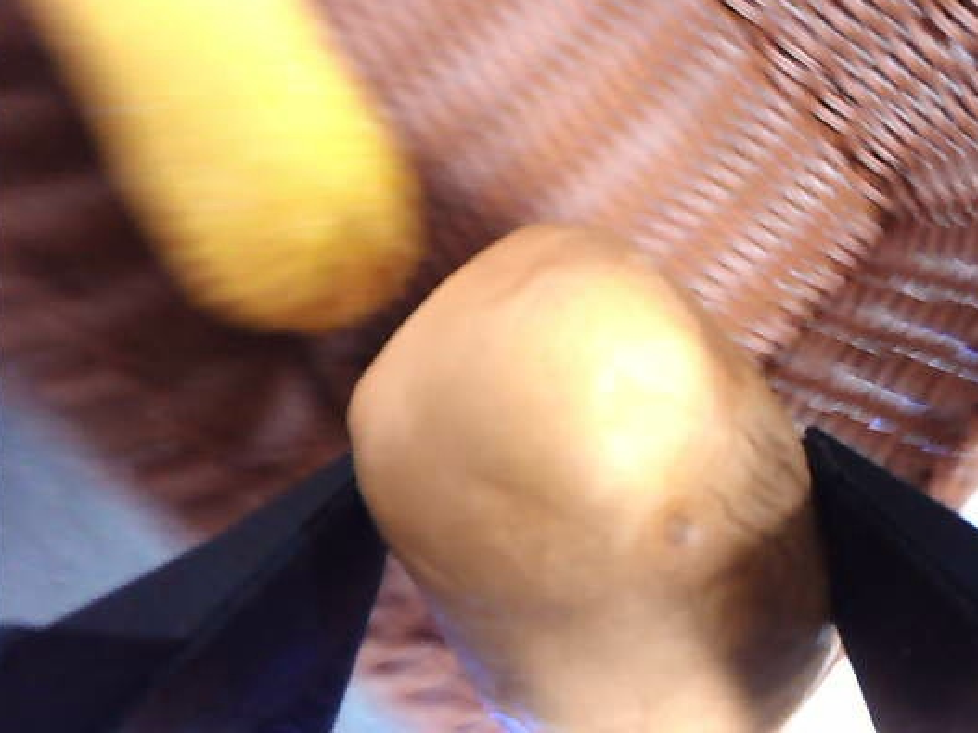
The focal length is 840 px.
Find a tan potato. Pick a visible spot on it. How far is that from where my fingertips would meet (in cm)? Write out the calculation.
Where the fingertips would meet: pixel (598, 458), depth ≈ 13.3 cm
Tan potato: pixel (581, 472), depth ≈ 8.7 cm
Ahead = object depth - fingertip depth = 8.7 - 13.3 = -4.6 cm
Right of the fingertips ≈ -0.2 cm
Down from the fingertips ≈ -0.8 cm
Distance = √(ahead² + right² + down²) = √((-4.6)² + (-0.2)² + (-0.8)²) = 4.7 cm
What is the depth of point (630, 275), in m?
0.098
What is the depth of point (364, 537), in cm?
12.1
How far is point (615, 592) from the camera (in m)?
0.090
